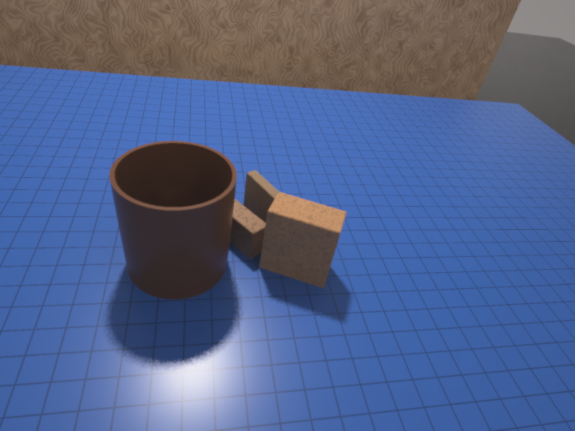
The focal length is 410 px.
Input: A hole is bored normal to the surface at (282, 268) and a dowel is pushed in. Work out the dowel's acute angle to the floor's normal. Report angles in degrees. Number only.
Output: 90
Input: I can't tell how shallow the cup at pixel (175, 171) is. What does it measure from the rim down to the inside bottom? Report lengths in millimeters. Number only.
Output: 94
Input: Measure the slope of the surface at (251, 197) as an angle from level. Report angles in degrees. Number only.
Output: 90
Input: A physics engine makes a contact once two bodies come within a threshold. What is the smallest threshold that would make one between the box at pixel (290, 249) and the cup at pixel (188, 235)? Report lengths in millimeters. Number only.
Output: 27
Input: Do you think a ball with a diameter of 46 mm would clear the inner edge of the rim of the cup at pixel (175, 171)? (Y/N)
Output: Y
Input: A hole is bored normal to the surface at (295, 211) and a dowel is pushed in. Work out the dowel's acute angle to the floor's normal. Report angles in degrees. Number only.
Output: 0
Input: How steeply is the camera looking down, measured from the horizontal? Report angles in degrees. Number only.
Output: 39
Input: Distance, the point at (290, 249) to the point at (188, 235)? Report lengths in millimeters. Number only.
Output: 95
